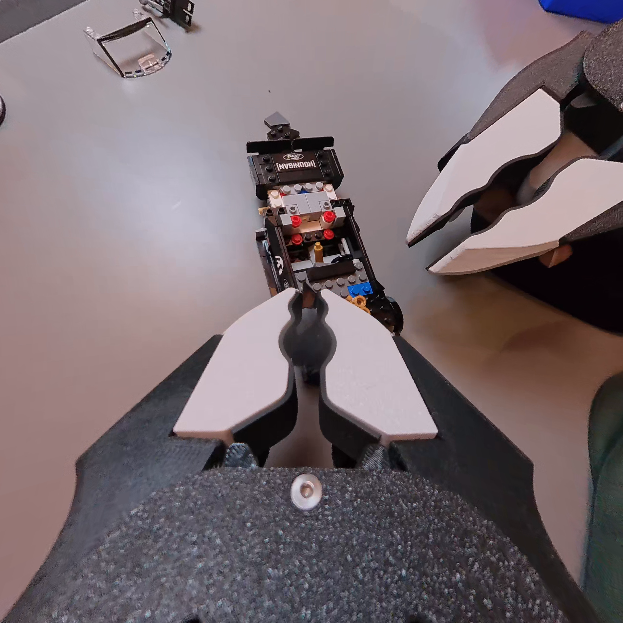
Q: For the log: distance between the spot at pixel (342, 546) and the spot at pixel (91, 72)? In centimetres, please.
A: The vector from the spot at pixel (342, 546) to the spot at pixel (91, 72) has a length of 32.3 cm.
Q: Which of these two is further from the camera: the spot at pixel (91, 72), the spot at pixel (286, 570)?
A: Given the spot at pixel (91, 72) and the spot at pixel (286, 570), the farther one from the lens is the spot at pixel (91, 72).
Q: How much distance separates the camera from the spot at pixel (146, 306)? In centimetres, please.
A: Measured from the camera, the spot at pixel (146, 306) is 16.5 cm away.
